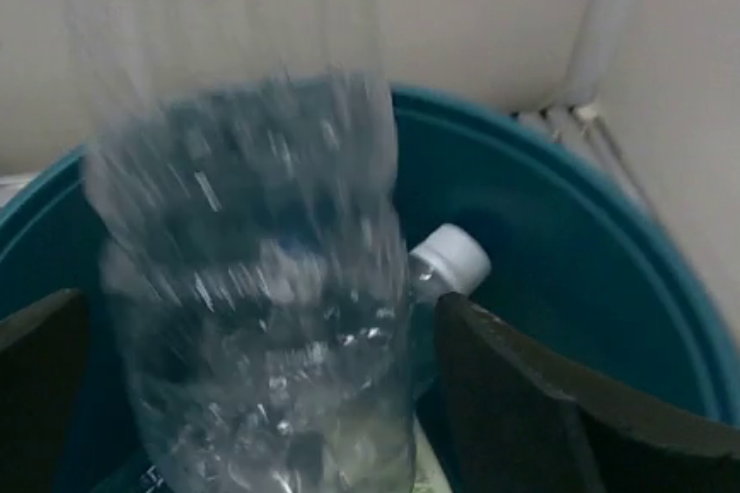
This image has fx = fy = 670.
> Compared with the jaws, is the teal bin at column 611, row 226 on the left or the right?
right
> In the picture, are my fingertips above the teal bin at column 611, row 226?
no
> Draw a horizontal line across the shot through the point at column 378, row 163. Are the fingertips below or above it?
below
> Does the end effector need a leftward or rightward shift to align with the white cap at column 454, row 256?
right
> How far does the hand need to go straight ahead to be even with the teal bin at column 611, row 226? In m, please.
0.065
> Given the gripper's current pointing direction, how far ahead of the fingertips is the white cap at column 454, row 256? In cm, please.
8.7
